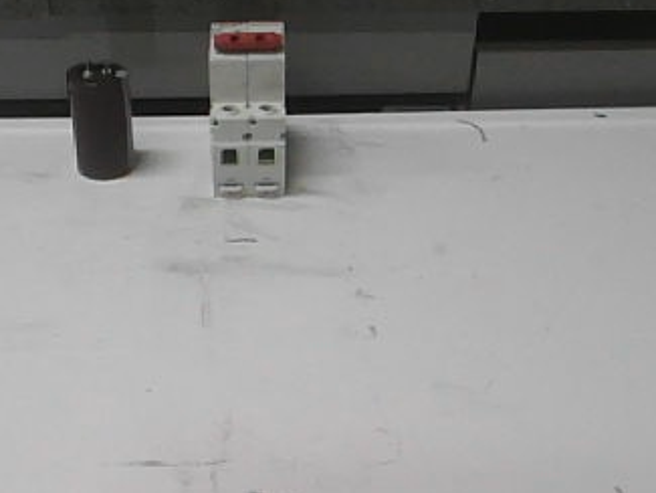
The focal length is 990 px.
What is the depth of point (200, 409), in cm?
36.2
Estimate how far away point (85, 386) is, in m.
0.373
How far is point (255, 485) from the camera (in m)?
0.330
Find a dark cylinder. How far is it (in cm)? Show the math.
Pixel: (95, 85)
Endpoints: (96, 64), (105, 179)
Span in pixels = √((105 − 96)² + (179 − 64)²) = 115 px
True span ≈ 5.6 cm
Depth = focal length × true span / span in pixels = 990 × 5.6 / 115 = 48.2 cm
